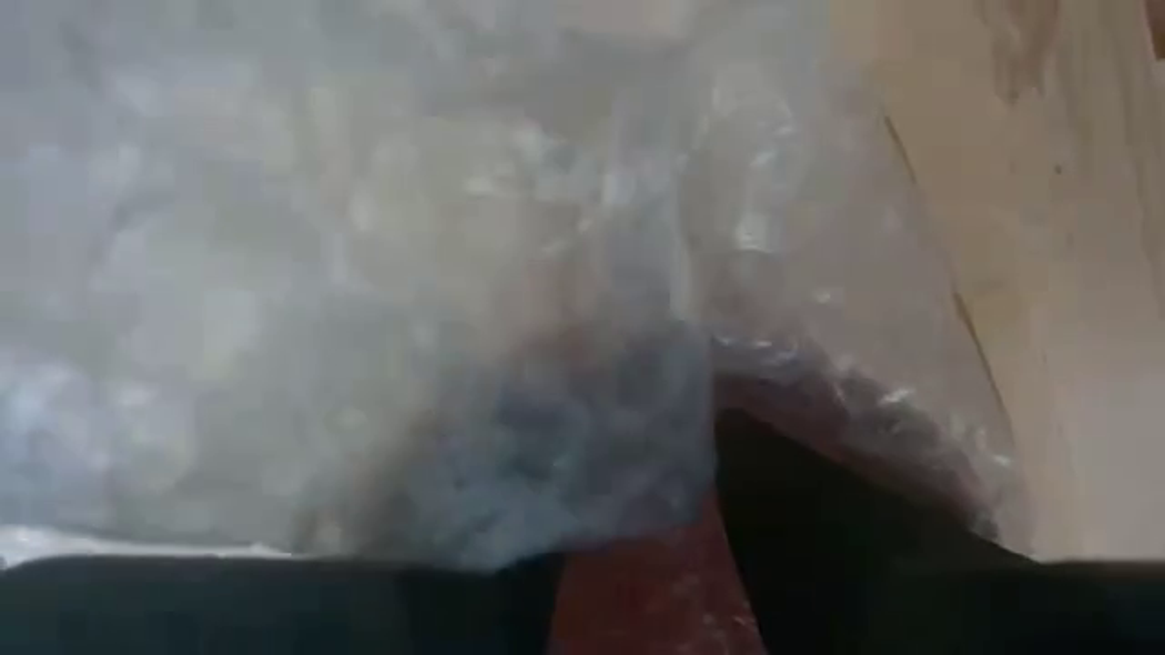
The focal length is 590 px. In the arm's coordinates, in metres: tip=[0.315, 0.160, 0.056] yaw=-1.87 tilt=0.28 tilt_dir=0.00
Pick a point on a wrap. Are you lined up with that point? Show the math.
Wrap: at (455, 273)
Going straight down, the gripper lands at: (639, 381)
Offset right in the image: about -0.051 m
Offset up in the image: about 0.028 m
Image right, in the arm's axes = (cos(yaw), sin(yaw)) = (cos(-1.87), sin(-1.87)) = (-0.295, -0.956)
Image up, in the arm's axes = (-sin(yaw), cos(yaw)) = (0.956, -0.295)
Move = offset right * image right + offset up * image up = -0.051 * (-0.295, -0.956) + 0.028 * (0.956, -0.295) = (0.042, 0.040) m
Target = tip + move = (0.315, 0.160) + (0.042, 0.040) = (0.357, 0.200) m
Distance to move = sqrt(0.042^2 + 0.040^2) = 0.058 m
Lined up (within 0.02 m)? 0.058 >= 0.02, so no
